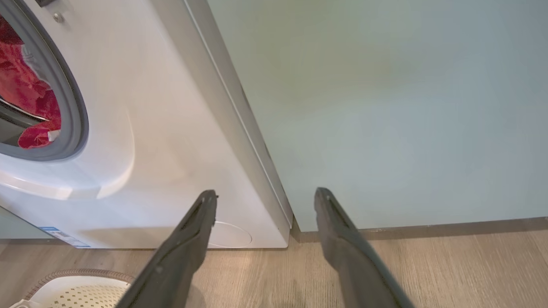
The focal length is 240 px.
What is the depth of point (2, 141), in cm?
35.4
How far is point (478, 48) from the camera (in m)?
0.169
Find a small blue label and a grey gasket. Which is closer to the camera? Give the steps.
Small blue label: pixel (64, 235), depth ≈ 58.7 cm
Grey gasket: pixel (77, 122), depth ≈ 29.3 cm
Comparison: 29.3 < 58.7
Closer: grey gasket
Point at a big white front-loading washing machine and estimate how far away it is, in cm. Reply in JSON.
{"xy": [160, 127], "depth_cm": 25.5}
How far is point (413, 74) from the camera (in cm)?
19.0
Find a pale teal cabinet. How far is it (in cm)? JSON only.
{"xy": [391, 102], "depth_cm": 21.0}
